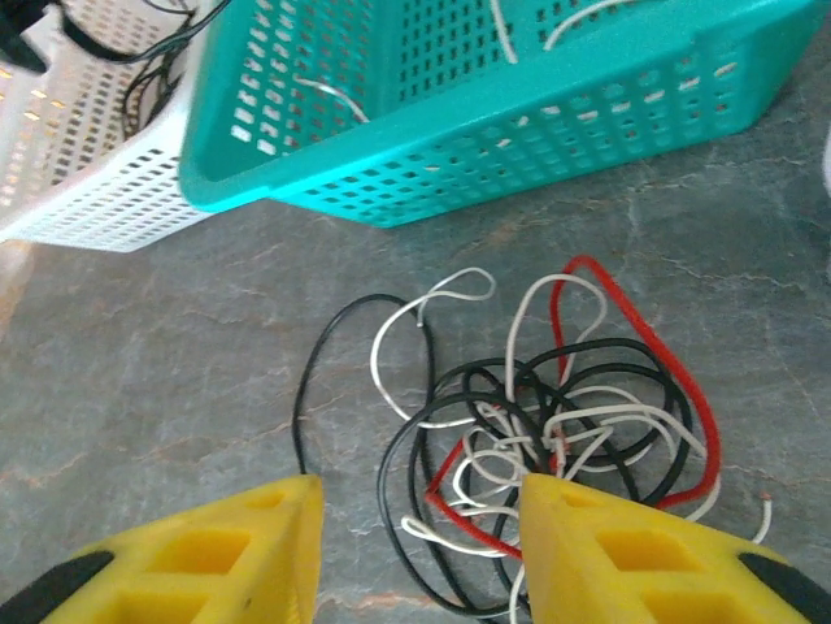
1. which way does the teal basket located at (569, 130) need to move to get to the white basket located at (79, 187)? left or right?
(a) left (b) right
a
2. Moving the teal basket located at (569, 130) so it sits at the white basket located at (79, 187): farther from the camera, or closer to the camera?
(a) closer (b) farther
b
